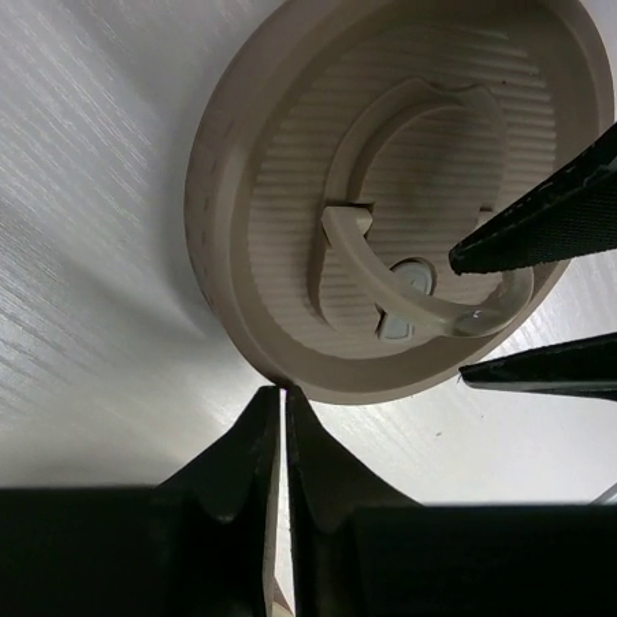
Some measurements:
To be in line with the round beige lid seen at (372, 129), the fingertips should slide 2.0 centimetres to the right.
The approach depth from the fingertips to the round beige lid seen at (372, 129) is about 2.8 centimetres.
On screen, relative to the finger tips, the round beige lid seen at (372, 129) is higher.
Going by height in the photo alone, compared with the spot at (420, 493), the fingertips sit higher.
